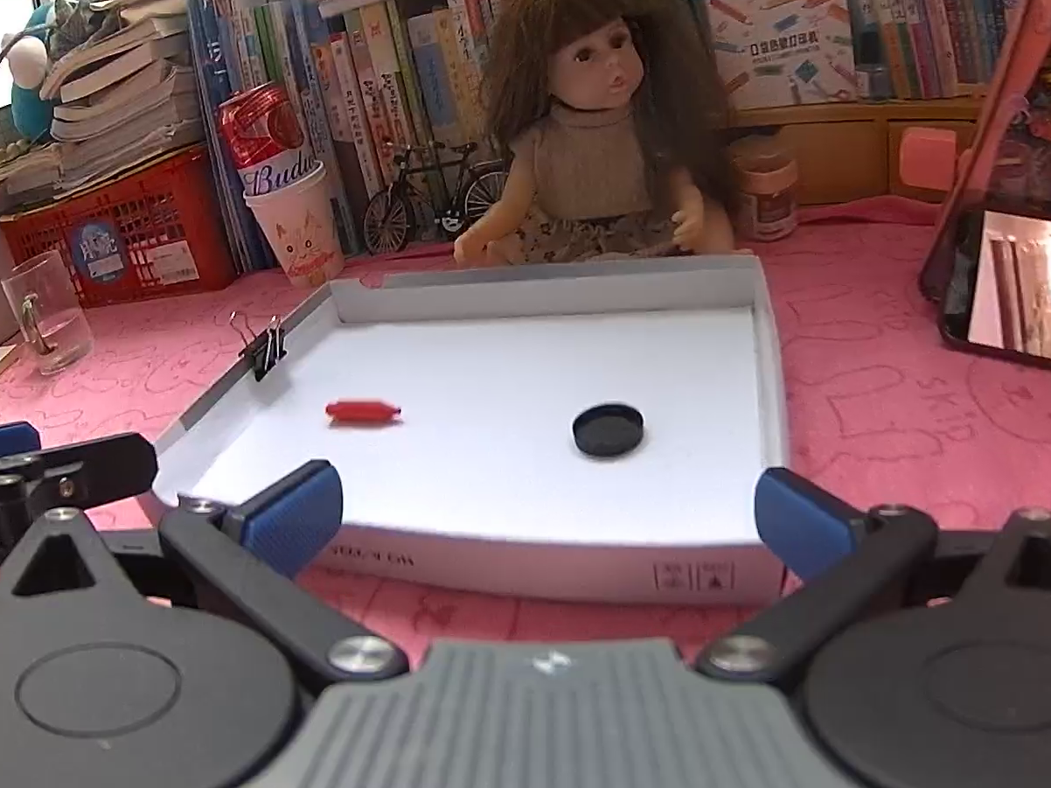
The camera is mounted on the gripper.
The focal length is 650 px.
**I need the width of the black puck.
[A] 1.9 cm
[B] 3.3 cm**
B

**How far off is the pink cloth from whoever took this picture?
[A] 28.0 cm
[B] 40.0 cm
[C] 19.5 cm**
A

